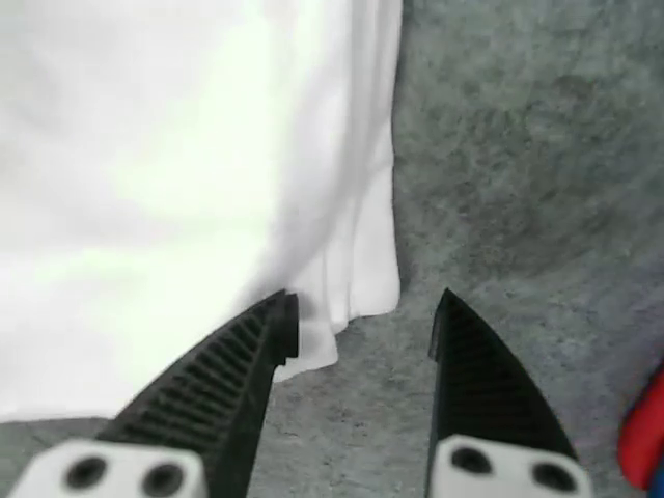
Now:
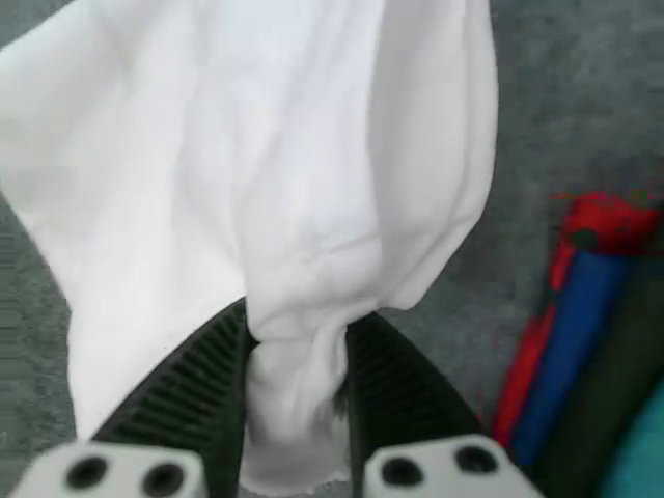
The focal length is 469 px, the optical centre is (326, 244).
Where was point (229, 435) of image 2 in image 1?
on the gripper
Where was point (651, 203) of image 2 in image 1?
out of view
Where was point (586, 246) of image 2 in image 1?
out of view
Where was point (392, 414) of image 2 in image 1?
on the gripper
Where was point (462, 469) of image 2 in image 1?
on the gripper
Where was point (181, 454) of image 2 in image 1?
on the gripper
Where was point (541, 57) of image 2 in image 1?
out of view
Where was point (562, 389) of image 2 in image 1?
out of view
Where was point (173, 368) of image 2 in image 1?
on the gripper
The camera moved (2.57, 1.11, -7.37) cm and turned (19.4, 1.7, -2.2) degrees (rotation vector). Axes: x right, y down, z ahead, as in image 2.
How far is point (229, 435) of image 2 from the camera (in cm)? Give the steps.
Match in image 1: it moves with the camera, so can't triangulate
Depth by eye ≈ 8.6 cm
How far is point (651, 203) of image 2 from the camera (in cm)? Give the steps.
Match in image 1: out of view, so can't triangulate
Depth by eye ≈ 17.9 cm
